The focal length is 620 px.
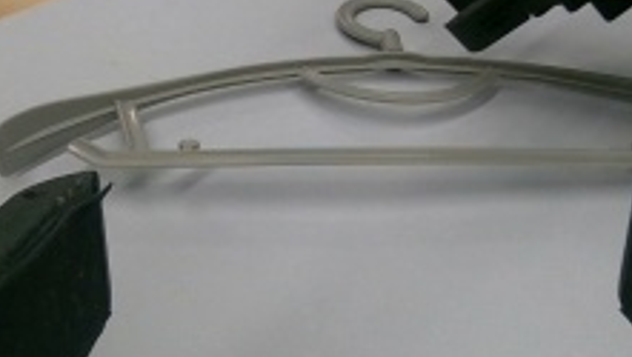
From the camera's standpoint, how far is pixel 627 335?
0.26 m

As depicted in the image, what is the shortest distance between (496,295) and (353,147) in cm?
10.9

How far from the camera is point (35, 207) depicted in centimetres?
8.3

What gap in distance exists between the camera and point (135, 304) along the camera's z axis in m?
0.26

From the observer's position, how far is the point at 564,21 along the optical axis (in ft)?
1.41

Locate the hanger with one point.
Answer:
(381,87)

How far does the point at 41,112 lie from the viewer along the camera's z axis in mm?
327

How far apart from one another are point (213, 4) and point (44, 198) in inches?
14.48

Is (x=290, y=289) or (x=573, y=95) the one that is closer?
(x=290, y=289)

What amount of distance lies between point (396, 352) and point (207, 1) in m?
0.29

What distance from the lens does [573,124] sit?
13.92 inches

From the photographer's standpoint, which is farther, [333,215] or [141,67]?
[141,67]

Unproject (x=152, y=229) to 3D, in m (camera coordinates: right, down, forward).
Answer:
(-0.076, 0.024, 0.289)

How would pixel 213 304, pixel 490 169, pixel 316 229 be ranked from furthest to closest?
1. pixel 490 169
2. pixel 316 229
3. pixel 213 304

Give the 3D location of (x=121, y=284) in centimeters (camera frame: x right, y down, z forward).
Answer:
(-8.4, 4.6, 26.8)

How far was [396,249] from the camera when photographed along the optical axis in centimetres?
28.6

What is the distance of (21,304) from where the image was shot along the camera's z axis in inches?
2.79

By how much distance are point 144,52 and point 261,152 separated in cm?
12.9
